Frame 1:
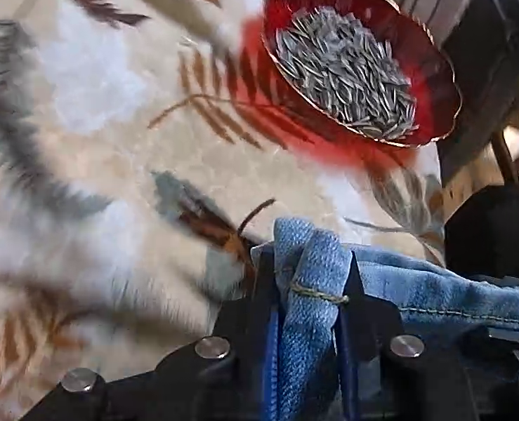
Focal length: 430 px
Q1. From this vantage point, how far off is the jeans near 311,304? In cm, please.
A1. 10.6 centimeters

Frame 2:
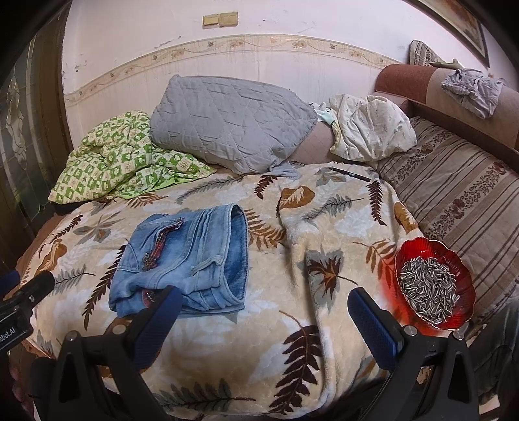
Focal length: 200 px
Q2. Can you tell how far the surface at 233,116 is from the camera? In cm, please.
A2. 55.9 centimeters

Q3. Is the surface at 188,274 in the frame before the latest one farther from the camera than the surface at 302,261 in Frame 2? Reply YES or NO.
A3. NO

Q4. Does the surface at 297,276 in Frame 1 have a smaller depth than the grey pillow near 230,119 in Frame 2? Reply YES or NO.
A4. YES

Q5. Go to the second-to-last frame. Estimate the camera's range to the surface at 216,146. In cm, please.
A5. 31.6 centimeters

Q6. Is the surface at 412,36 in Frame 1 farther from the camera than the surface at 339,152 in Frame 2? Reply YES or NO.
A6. NO

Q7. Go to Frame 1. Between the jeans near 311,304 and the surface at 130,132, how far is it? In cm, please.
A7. 23.6 centimeters

